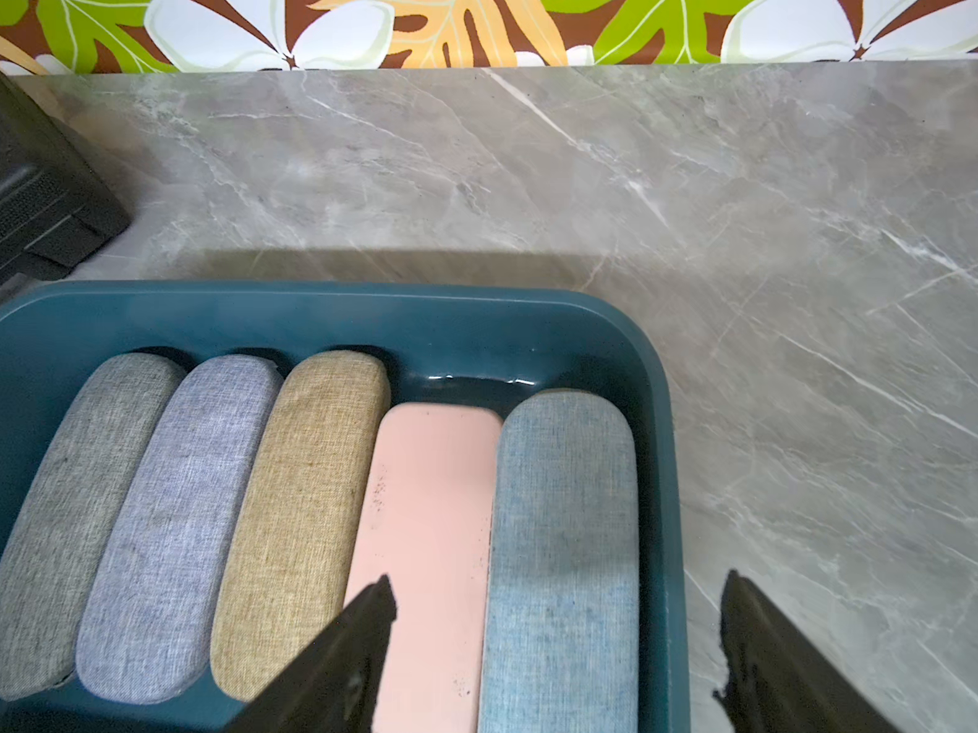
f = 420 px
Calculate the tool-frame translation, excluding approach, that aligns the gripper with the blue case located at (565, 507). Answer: 0.6cm right, 3.1cm down
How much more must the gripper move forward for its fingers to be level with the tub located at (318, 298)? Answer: about 13.8cm
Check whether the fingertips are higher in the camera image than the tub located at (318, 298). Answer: no
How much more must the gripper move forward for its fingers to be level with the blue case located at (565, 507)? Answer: about 6.2cm
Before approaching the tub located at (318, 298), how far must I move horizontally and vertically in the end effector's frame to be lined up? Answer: 11.7cm left, 2.5cm up
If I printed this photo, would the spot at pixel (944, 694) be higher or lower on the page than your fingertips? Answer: lower
